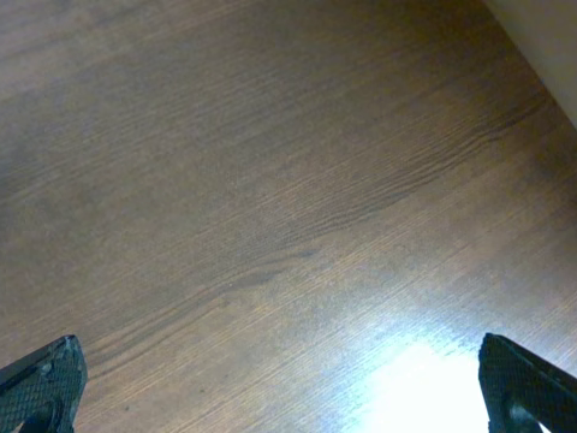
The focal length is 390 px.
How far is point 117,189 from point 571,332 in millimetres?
488

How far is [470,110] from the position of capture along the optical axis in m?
0.468

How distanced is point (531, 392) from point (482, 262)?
14.86 inches

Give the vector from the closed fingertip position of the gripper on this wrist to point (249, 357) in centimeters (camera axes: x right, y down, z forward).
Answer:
(-3.1, 9.2, 25.4)

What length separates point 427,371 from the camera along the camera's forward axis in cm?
37.9

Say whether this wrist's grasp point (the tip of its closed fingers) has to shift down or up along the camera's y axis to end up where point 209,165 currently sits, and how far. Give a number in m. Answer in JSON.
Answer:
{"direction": "up", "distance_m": 0.085}

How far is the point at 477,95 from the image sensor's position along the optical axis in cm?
47.6

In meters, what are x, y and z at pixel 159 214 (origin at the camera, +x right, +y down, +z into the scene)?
(-0.122, -0.002, 0.363)

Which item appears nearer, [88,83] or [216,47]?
[88,83]

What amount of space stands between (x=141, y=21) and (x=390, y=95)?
285mm

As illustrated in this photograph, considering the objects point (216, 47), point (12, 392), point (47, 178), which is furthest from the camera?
point (216, 47)

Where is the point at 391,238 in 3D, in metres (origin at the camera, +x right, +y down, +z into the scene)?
(0.105, 0.023, 0.406)

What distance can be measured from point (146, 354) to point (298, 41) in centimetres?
36.3

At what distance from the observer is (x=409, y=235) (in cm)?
41.1

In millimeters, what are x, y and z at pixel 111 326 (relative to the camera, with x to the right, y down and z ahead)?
(-154, 95, 331)

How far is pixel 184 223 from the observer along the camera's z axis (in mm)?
366

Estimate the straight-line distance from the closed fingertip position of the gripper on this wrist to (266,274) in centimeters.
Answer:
27.7

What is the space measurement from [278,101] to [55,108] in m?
0.222

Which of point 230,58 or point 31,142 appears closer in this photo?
point 31,142

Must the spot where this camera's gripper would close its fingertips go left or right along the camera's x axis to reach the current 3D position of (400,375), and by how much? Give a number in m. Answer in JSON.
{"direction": "right", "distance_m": 0.110}

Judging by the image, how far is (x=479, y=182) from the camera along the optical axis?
44.5cm

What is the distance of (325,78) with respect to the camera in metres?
0.437

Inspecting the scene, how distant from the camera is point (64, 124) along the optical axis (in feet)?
1.197

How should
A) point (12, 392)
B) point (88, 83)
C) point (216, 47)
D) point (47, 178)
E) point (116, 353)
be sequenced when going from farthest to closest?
point (216, 47)
point (88, 83)
point (47, 178)
point (116, 353)
point (12, 392)

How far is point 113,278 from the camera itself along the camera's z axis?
1.118ft

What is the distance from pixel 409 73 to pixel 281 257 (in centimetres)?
26.9
